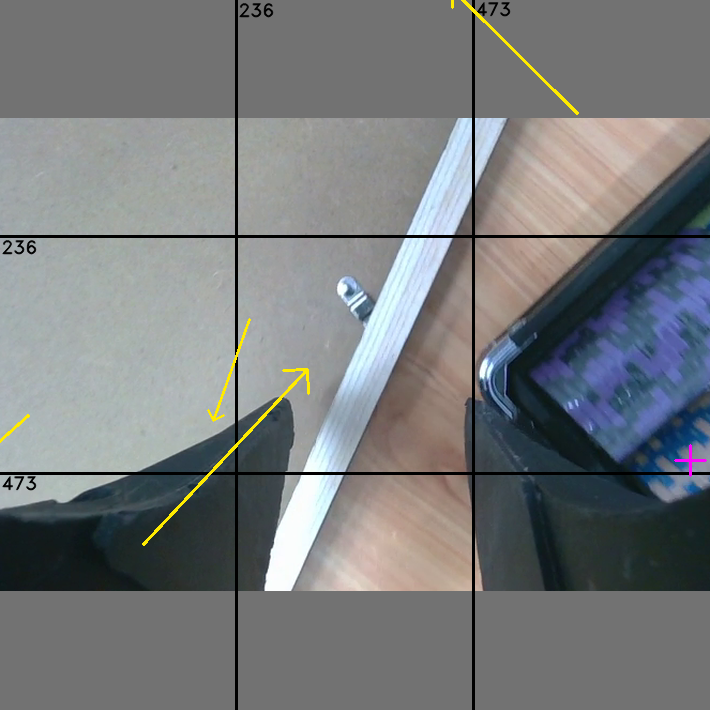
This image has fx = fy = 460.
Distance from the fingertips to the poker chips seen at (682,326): nine centimetres.
